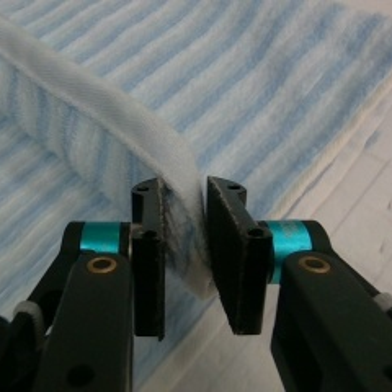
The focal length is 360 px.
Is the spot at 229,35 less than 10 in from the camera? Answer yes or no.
Yes.
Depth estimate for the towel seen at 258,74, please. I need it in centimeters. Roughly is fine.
19 cm.
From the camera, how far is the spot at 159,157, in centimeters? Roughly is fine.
About 11 cm from the camera.
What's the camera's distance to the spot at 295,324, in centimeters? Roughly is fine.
I'd say 7 cm.
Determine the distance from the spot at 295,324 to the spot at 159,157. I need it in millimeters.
~64 mm
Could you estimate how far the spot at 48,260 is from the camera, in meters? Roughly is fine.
0.13 m.
